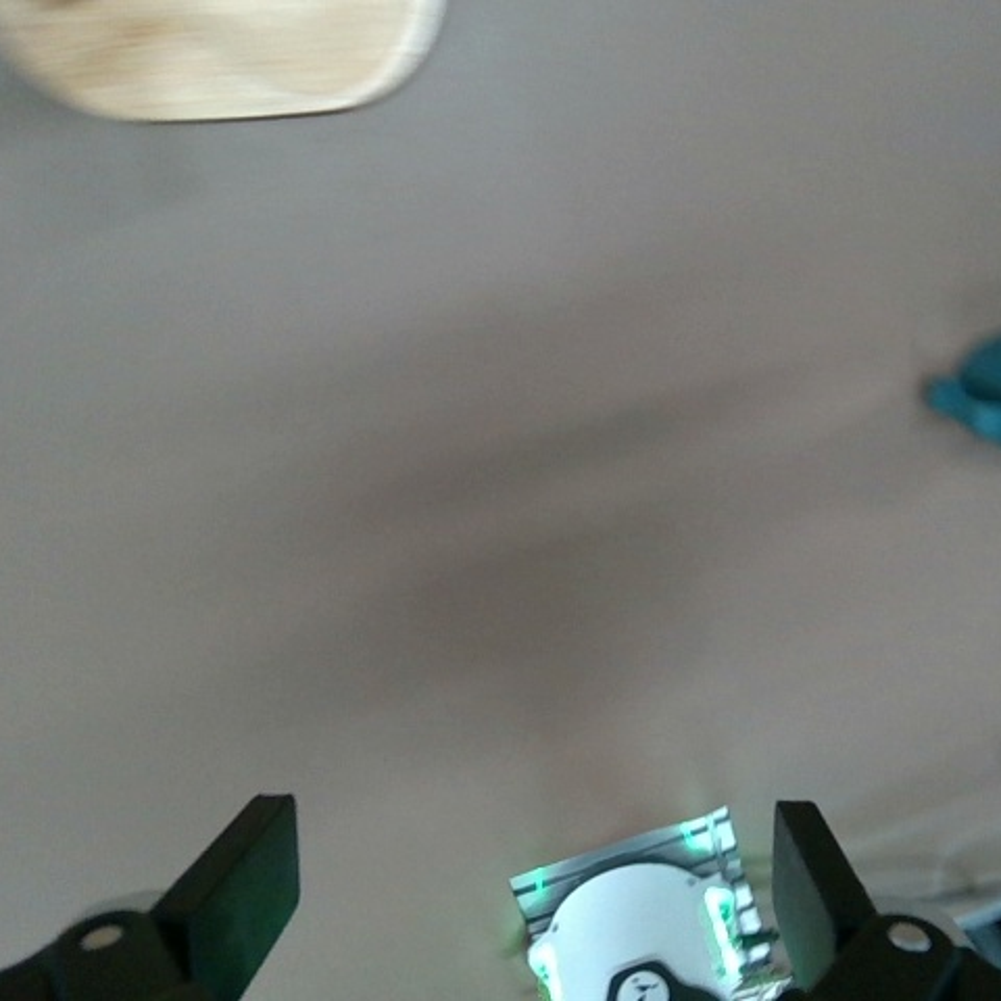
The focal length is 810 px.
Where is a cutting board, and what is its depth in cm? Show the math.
Location: (151, 61)
Edge pixels: (11, 60), (422, 60)
Size in the image = 422 - 11 = 411 px
Real size ≈ 20.2 cm
Depth = focal length * real size / size in the image = 810 * 20.2 / 411 = 39.8 cm
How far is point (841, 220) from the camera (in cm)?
50.2
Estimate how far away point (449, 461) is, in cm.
52.0
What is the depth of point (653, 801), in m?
0.659
